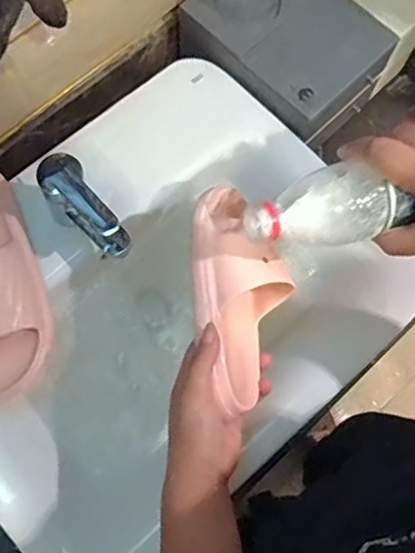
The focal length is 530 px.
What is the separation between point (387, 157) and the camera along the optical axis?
1.279 ft

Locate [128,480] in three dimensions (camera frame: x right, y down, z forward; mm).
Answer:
(-88, 229, 581)

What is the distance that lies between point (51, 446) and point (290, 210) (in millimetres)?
378

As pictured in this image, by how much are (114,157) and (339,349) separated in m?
0.374

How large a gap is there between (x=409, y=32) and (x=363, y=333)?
1.264 ft

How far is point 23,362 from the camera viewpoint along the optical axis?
1.794 ft

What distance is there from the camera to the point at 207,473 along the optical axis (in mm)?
425

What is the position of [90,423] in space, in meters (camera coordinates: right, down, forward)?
(-0.135, 0.170, 0.601)

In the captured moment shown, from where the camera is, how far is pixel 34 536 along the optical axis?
0.523 meters

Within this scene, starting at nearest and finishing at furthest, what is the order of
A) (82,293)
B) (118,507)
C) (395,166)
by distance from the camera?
(395,166), (118,507), (82,293)

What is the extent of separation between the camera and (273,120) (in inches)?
26.59

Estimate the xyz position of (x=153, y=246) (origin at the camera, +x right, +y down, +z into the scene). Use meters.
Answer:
(-0.069, -0.038, 0.674)

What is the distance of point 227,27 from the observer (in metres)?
0.670

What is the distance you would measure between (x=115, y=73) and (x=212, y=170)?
0.184 metres

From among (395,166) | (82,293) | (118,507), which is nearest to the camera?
(395,166)

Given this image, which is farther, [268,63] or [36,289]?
[268,63]

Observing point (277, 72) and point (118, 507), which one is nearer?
point (118, 507)

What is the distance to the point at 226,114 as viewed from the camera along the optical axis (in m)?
0.684

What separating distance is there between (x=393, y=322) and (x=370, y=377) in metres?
0.771

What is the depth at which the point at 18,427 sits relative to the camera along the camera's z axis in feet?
1.918

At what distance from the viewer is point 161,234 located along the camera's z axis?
0.678 meters

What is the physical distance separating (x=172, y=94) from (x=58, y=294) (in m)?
0.293
